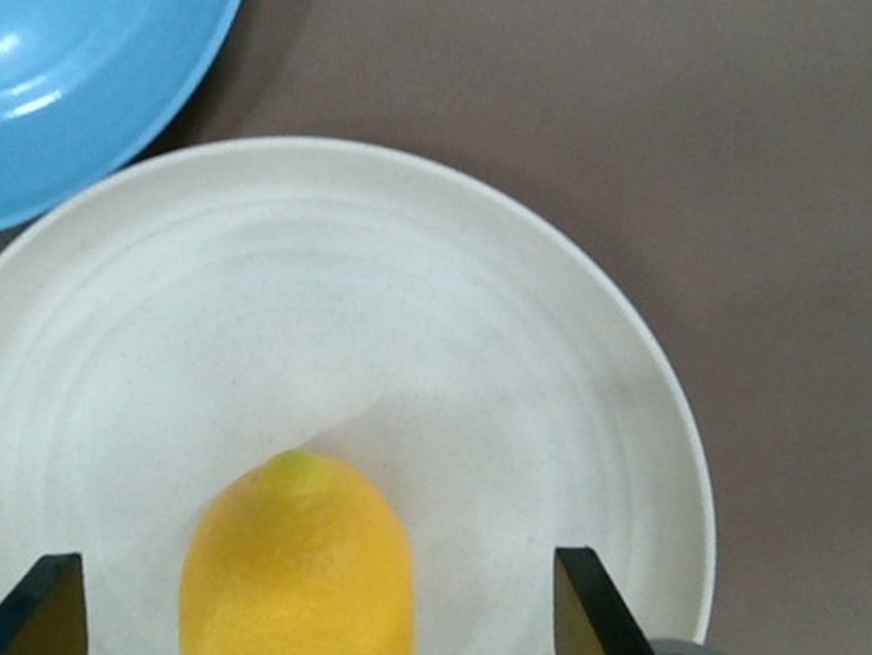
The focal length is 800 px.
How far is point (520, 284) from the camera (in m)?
0.215
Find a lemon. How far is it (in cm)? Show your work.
Pixel: (300, 604)
Endpoints: (179, 606), (413, 606)
Size in the image = 413 - 179 = 234 px
Actual size ~ 5.9 cm
Distance = focal length * actual size / size in the image = 800 * 5.9 / 234 = 20.2 cm
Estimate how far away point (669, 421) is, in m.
0.206
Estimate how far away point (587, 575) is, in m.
0.134
